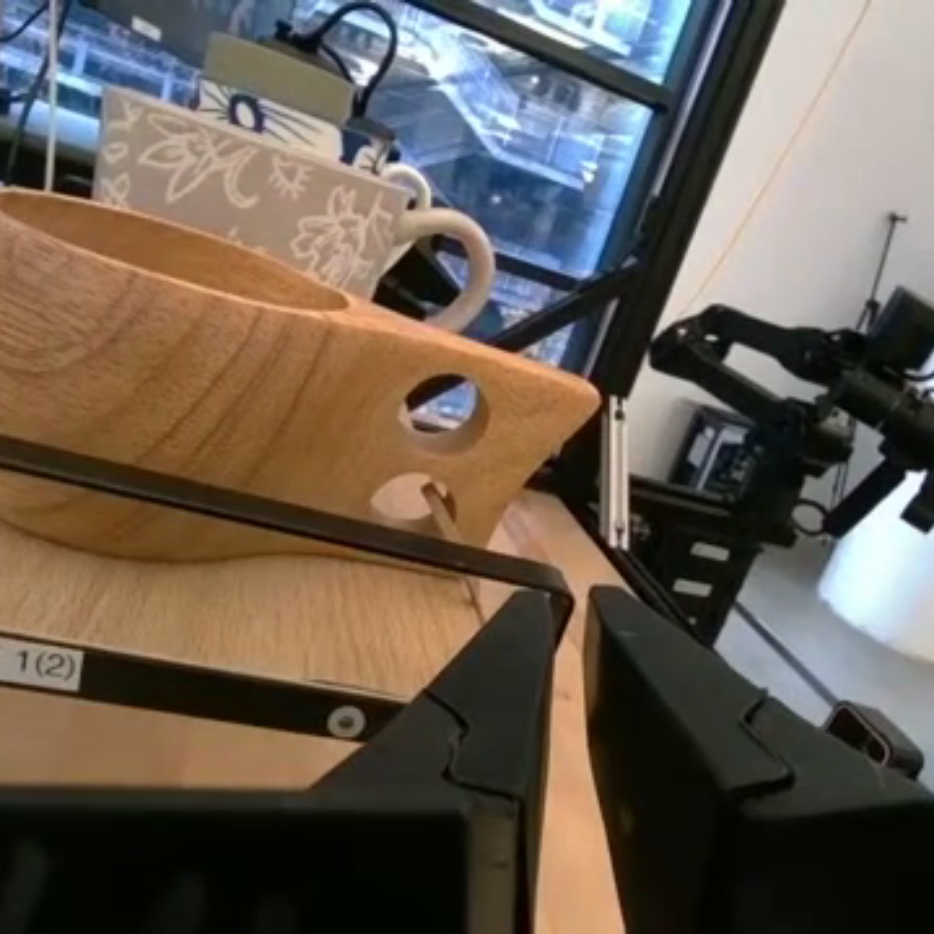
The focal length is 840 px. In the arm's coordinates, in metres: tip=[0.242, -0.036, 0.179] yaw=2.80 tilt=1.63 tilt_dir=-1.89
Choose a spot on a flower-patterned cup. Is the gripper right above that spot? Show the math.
Flower-patterned cup: at (188, 169)
Going straight down, the gripper lands at: (452, 902)
Offset right in the picture ≈ -0.113 m
Offset up in the picture ≈ 0.156 m
Picture right, in the arm's axes = (cos(yaw), sin(yaw)) = (cos(2.80), sin(2.80)) = (-0.942, 0.335)
Picture up, in the arm's axes = (-sin(yaw), cos(yaw)) = (-0.335, -0.942)
Move = offset right × picture right + offset up × picture up = -0.113 × (-0.942, 0.335) + 0.156 × (-0.335, -0.942) = (0.054, -0.185) m
Goal = tip + move = (0.242, -0.036) + (0.054, -0.185) = (0.296, -0.221) m
Distance to move = √(0.054² + (-0.185)²) = 0.193 m
Lined up (within 0.02 m)? 0.193 ≥ 0.02, so no
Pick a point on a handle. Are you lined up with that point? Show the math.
Handle: at (431, 221)
Going straight down, the gripper lands at: (452, 902)
Offset right in the picture ≈ -0.046 m
Offset up in the picture ≈ 0.216 m
Picture right, in the arm's axes = (cos(yaw), sin(yaw)) = (cos(2.80), sin(2.80)) = (-0.942, 0.335)
Picture up, in the arm's axes = (-sin(yaw), cos(yaw)) = (-0.335, -0.942)
Move = offset right × picture right + offset up × picture up = -0.046 × (-0.942, 0.335) + 0.216 × (-0.335, -0.942) = (-0.029, -0.219) m
Goal = tip + move = (0.242, -0.036) + (-0.029, -0.219) = (0.213, -0.255) m
Distance to move = √((-0.029)² + (-0.219)²) = 0.221 m
Lined up (within 0.02 m)? 0.221 ≥ 0.02, so no
